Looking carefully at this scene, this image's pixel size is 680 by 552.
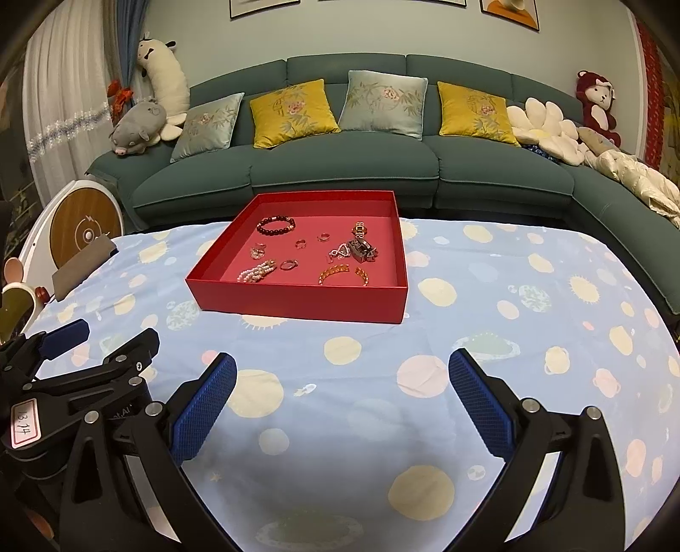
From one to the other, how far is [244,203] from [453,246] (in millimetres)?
873

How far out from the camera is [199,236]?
1.445 ft

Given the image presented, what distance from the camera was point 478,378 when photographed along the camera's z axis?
0.267 ft

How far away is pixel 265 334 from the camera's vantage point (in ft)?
0.86

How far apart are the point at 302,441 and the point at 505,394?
162 mm

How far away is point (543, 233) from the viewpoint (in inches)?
15.19

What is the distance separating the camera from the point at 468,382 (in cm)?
8.7

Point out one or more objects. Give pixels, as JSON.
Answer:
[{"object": "white label", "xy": [24, 423]}]

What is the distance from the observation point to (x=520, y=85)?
1.03 metres

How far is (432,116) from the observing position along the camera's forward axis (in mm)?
1118

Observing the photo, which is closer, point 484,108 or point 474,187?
point 474,187

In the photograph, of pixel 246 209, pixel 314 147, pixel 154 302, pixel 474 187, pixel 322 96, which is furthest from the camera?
pixel 322 96

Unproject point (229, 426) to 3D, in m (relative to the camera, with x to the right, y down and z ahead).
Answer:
(-0.094, 0.129, 0.181)

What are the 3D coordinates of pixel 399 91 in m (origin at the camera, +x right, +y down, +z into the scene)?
(0.289, -0.906, 1.029)

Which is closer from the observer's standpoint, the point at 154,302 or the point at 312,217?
the point at 154,302

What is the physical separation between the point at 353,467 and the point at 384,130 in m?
1.28

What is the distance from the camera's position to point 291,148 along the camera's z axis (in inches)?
38.08

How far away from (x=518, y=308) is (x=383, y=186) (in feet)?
2.40
